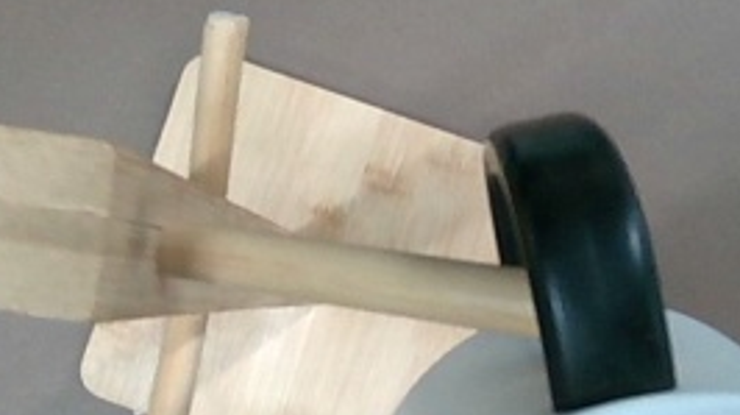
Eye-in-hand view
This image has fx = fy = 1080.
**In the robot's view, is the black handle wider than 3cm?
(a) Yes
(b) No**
(b)

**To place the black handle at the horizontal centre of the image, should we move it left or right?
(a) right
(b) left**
(b)

